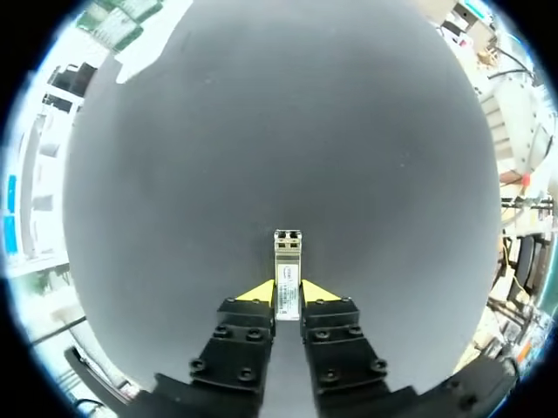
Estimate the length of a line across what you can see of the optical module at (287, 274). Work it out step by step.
Physical size ≈ 1.5 cm
Opposite edges: (275, 274), (301, 274)
Size in the image = 301 - 275 = 26 px
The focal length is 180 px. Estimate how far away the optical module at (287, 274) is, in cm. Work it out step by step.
Depth = focal length × physical size / size in the image = 180 × 1.5 / 26 = 10.4 cm
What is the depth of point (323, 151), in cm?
10.4
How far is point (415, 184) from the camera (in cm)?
9.9
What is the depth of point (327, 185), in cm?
10.4
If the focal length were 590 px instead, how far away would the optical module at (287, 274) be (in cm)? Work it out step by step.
Depth = focal length × physical size / size in the image = 590 × 1.5 / 26 = 34.0 cm
